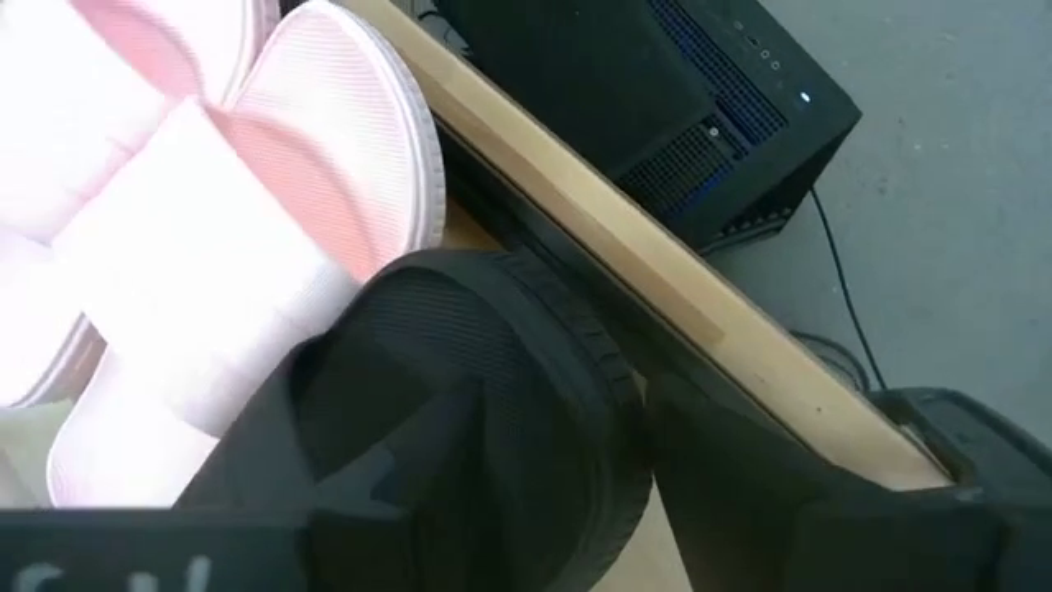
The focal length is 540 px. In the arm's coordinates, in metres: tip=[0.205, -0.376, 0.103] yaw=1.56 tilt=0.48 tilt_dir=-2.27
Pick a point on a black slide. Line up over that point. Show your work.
Black slide: at (477, 410)
Where the gripper would land: (573, 390)
Gap right in the picture: about -0.010 m
Gap up in the picture: about 0.001 m
Picture right, in the arm's axes = (cos(yaw), sin(yaw)) = (cos(1.56), sin(1.56)) = (0.011, 1.000)
Picture up, in the arm's axes = (-sin(yaw), cos(yaw)) = (-1.000, 0.011)
Move = gap right * picture right + gap up * picture up = -0.010 * (0.011, 1.000) + 0.001 * (-1.000, 0.011) = (-0.001, -0.010) m
New position = tip + move = (0.205, -0.376) + (-0.001, -0.010) = (0.204, -0.386) m
Length of the move = sqrt((-0.001)^2 + (-0.010)^2) = 0.010 m
Lined up already (within 0.02 m)? 0.010 < 0.02, so yes
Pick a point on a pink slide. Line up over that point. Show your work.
Pink slide: at (216, 247)
Where the gripper would land: (573, 390)
Gap right in the picture: about -0.116 m
Gap up in the picture: about 0.031 m
Picture right, in the arm's axes = (cos(yaw), sin(yaw)) = (cos(1.56), sin(1.56)) = (0.011, 1.000)
Picture up, in the arm's axes = (-sin(yaw), cos(yaw)) = (-1.000, 0.011)
Move = gap right * picture right + gap up * picture up = -0.116 * (0.011, 1.000) + 0.031 * (-1.000, 0.011) = (-0.032, -0.116) m
New position = tip + move = (0.205, -0.376) + (-0.032, -0.116) = (0.173, -0.492) m
Length of the move = sqrt((-0.032)^2 + (-0.116)^2) = 0.120 m
Lined up already (within 0.02 m)? 0.120 >= 0.02, so no
